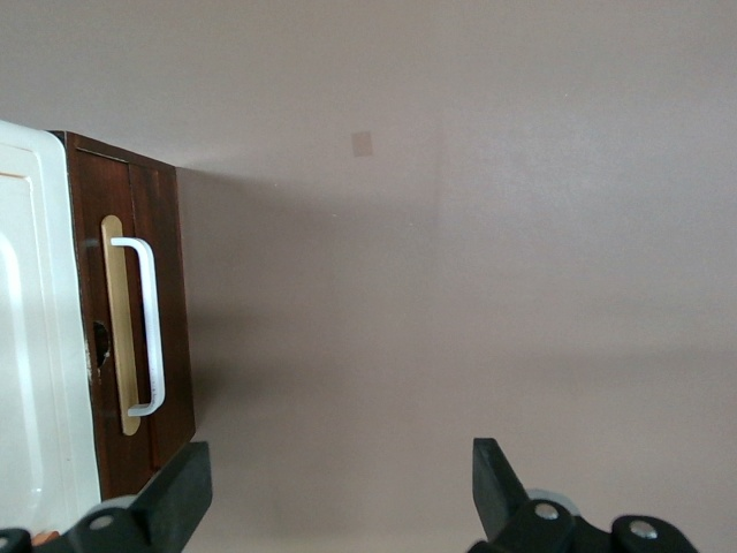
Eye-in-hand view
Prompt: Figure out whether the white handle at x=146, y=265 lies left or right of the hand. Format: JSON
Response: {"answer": "left"}

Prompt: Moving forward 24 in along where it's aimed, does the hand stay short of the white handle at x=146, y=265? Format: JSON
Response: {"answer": false}

